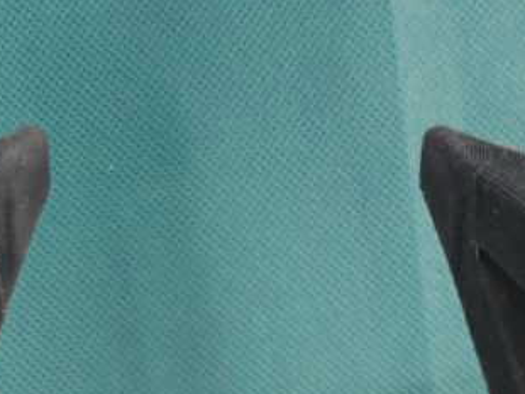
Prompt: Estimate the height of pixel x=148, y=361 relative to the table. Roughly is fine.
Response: 0 centimeters

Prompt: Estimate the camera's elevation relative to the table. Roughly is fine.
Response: 22 centimeters

